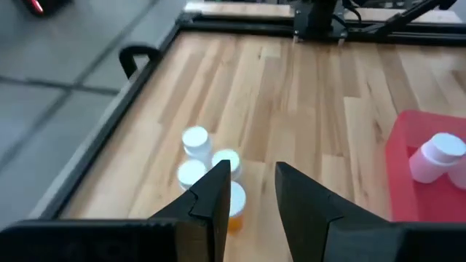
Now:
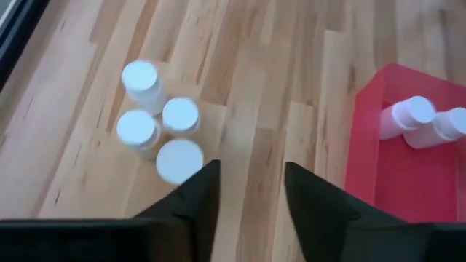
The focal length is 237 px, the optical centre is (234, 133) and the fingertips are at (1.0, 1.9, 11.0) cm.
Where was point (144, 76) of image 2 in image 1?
[198, 135]
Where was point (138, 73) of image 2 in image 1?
[194, 134]
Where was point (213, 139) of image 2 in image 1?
[255, 188]
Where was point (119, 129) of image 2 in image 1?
[179, 174]
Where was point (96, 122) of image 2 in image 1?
[159, 181]
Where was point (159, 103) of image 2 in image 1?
[209, 160]
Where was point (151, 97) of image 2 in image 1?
[203, 153]
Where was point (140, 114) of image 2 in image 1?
[196, 163]
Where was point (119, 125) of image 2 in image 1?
[179, 172]
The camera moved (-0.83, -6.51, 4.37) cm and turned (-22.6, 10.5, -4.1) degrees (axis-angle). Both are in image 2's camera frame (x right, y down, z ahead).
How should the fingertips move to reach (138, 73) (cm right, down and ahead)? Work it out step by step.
Same point in image 1: (194, 134)
Lens distortion: small
With the camera's turn undone = (194, 134) rotated by (22.6, -10.5, 4.1) degrees = (145, 28)
Shift in y = 28 - 73 = -45 px
Pixels from centre = 28 - 133 = -105 px
Depth = (focal length * move down - pixels from centre * move ahead) / shift = (237 * (-6.51) - (-105) * 4.37) / (-45) = (-1542.87 - (-458.85)) / (-45) = -1084.02 / (-45) = 24.1 cm
Right of the camera = (x - centre x) * depth / focal length = (138 - 234) * 24.1 / 237 = -9.8 cm
Down from the camera = (y - centre y) * depth / focal length = (73 - 133) * 24.1 / 237 = -6.1 cm
From the fingertips = (right, down, depth) - fingertips = (-9.8, -6.1, 24.1) - (1.0, 1.9, 11.0) = (-10.8, -8.0, 13.1) cm
Would the fingertips close on that exact spot? no
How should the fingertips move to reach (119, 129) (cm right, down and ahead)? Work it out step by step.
Same point in image 1: (179, 174)
Lens distortion: small
With the camera's turn undone = (179, 174) rotated by (22.6, -10.5, 4.1) degrees = (129, 73)
Shift in y = 73 - 129 = -56 px
Pixels from centre = 73 - 133 = -60 px
Depth = (focal length * move down - pixels from centre * move ahead) / shift = (237 * (-6.51) - (-60) * 4.37) / (-56) = (-1542.87 - (-262.2)) / (-56) = -1280.67 / (-56) = 22.9 cm
Right of the camera: about -11.3 cm
Down from the camera: about -0.4 cm
From the fingertips = (right, down, depth) - fingertips = (-11.3, -0.4, 22.9) - (1.0, 1.9, 11.0) = (-12.3, -2.3, 11.9) cm
Would the fingertips close on that exact spot? no
